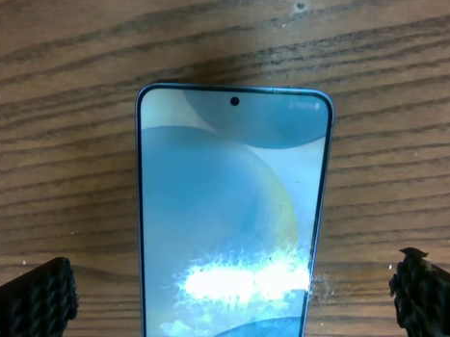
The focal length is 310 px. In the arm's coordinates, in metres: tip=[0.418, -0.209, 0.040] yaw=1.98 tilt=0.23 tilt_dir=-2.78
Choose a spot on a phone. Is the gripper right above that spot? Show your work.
Phone: at (234, 140)
Going straight down, the gripper lands at: (222, 224)
Error right in the image ≈ 0.005 m
Error up in the image ≈ 0.036 m
Image right, in the arm's axes = (cos(yaw), sin(yaw)) = (cos(1.98), sin(1.98)) = (-0.398, 0.917)
Image up, in the arm's axes = (-sin(yaw), cos(yaw)) = (-0.917, -0.398)
Move = error right * image right + error up * image up = 0.005 * (-0.398, 0.917) + 0.036 * (-0.917, -0.398) = (-0.035, -0.010) m
Goal = tip + move = (0.418, -0.209) + (-0.035, -0.010) = (0.383, -0.219) m
Distance to move = sqrt((-0.035)^2 + (-0.010)^2) = 0.036 m
Lined up (within 0.02 m)? 0.036 >= 0.02, so no
